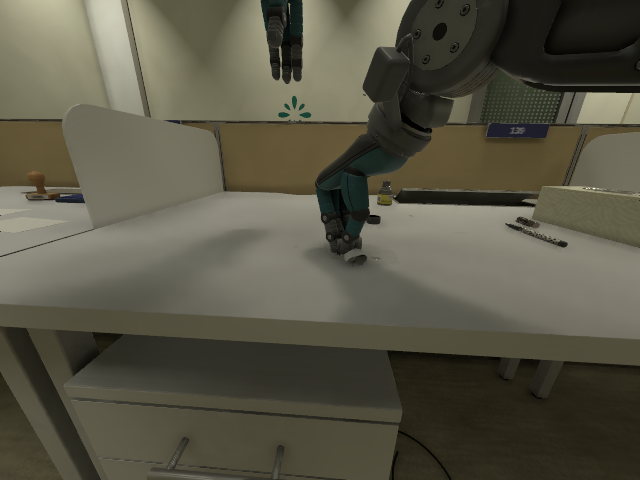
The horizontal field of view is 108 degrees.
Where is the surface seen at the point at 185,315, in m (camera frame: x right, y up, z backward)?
(-0.111, -0.062, -0.191)

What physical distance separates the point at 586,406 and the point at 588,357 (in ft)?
3.926

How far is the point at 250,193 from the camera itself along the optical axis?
0.827 m

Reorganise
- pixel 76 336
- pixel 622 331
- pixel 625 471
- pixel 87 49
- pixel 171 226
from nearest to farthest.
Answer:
pixel 622 331 < pixel 76 336 < pixel 171 226 < pixel 625 471 < pixel 87 49

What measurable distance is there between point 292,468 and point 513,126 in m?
1.043

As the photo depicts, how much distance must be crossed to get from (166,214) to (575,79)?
61.6 cm

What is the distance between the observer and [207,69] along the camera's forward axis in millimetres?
1866

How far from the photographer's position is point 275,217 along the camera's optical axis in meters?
0.502

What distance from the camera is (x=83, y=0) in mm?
1768

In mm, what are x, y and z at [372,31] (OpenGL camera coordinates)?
(389, 1543, -1718)

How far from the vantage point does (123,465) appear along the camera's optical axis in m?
0.339

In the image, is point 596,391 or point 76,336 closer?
point 76,336

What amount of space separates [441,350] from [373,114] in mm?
214

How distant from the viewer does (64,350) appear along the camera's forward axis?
12.36 inches

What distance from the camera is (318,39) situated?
175.4 centimetres

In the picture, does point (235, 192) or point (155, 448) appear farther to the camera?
point (235, 192)

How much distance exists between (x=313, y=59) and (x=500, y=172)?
1671 mm

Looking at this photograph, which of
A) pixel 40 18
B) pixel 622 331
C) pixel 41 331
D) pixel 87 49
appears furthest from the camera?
pixel 87 49

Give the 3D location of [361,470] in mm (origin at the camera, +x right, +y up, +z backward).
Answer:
(55, -306, -308)

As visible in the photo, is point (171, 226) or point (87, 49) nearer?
point (171, 226)

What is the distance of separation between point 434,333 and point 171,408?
0.328m

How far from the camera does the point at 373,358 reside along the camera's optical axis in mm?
336

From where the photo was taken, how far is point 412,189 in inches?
27.46
